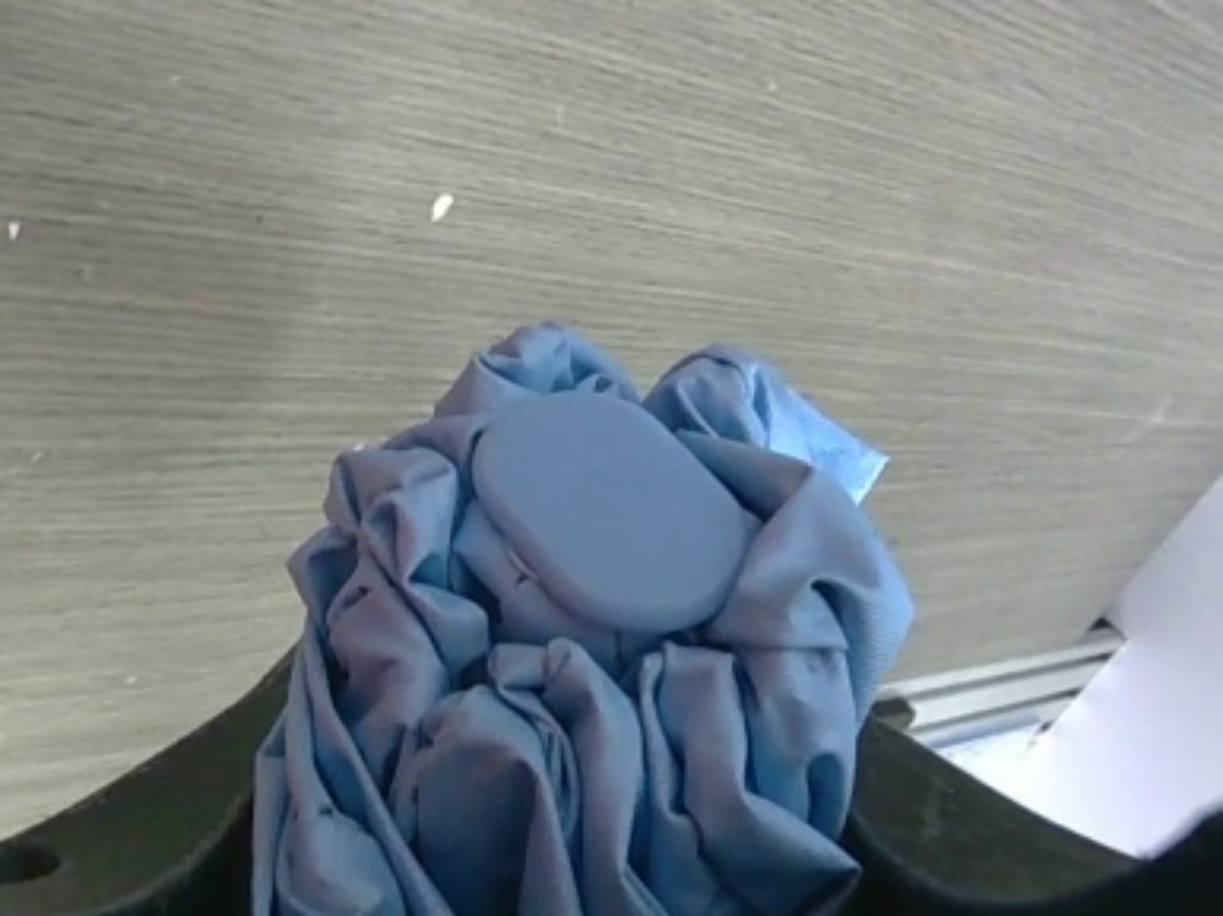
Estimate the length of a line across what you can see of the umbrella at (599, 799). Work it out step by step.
Actual size ≈ 4.2 cm
Endpoints: (263, 746), (839, 838)
Size in the image = √((839 − 263)² + (838 − 746)²) = 583 px
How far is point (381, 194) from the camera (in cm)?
23.8
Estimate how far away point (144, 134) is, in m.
0.205
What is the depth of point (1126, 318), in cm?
44.5
